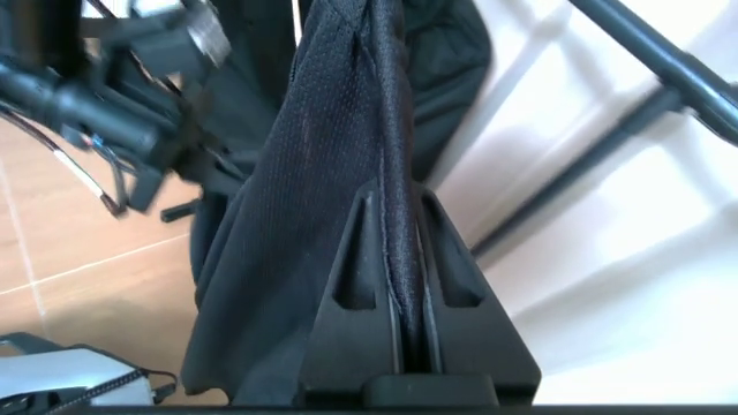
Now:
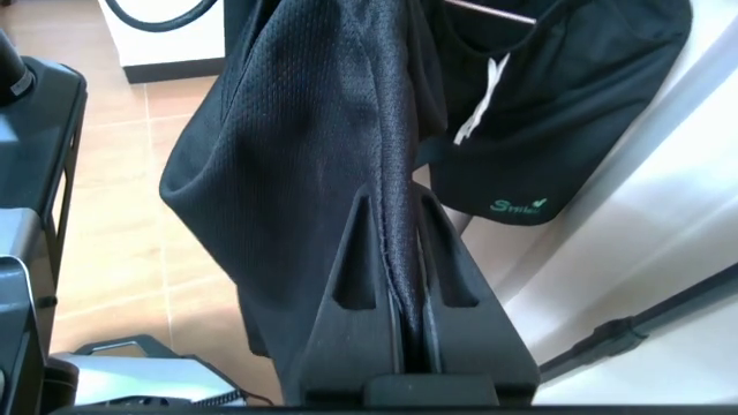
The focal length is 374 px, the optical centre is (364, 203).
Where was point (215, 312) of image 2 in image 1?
[99, 301]
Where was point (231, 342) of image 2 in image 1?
[122, 329]
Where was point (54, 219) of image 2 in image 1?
out of view
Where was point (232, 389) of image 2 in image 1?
[132, 369]
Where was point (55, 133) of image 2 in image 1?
out of view
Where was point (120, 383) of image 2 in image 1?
out of view
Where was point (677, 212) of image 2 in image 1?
[491, 184]
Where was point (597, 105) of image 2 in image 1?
[437, 105]
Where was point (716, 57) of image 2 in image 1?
[508, 76]
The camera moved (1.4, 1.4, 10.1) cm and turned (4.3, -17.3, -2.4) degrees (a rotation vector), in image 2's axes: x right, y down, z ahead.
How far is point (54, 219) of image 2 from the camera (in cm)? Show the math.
Match in image 1: out of view, so can't triangulate
Depth by eye ~ 34.9 cm
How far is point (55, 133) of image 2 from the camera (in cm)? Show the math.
Match in image 1: out of view, so can't triangulate
Depth by eye ~ 37.9 cm
